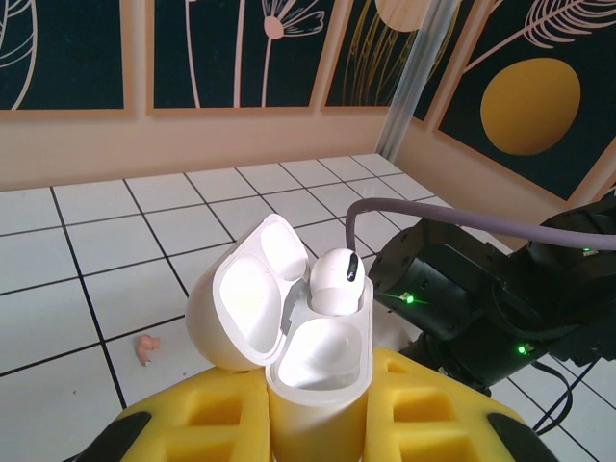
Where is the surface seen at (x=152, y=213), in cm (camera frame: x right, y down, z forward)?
(-22.6, -2.9, 55.8)

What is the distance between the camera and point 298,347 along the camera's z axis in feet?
0.275

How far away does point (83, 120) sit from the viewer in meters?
0.535

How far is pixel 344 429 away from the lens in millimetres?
69

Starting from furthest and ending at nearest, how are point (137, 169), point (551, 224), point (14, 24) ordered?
point (137, 169), point (14, 24), point (551, 224)

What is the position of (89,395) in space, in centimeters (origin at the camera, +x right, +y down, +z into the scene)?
(-19.3, 14.5, 33.7)

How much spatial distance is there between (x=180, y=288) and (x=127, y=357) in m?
0.106

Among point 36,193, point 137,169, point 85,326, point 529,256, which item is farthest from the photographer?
point 137,169

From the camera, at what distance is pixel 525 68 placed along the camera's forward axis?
2.323 feet

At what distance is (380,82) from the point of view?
2.773 feet

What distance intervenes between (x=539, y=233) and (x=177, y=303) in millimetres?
381

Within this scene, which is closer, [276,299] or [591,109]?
[276,299]

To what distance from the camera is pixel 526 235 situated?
6.65 inches

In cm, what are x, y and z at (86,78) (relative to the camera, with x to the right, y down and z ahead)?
(-29.6, -20.8, 50.7)

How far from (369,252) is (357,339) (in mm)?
533

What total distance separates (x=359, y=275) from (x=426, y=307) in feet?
0.512

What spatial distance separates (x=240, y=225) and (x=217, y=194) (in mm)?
88

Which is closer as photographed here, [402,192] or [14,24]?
[14,24]

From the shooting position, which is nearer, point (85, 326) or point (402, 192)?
point (85, 326)

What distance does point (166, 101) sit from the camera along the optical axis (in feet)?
1.929

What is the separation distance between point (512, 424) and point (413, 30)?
0.901 meters

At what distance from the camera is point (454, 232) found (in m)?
0.246

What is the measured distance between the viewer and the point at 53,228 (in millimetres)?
487
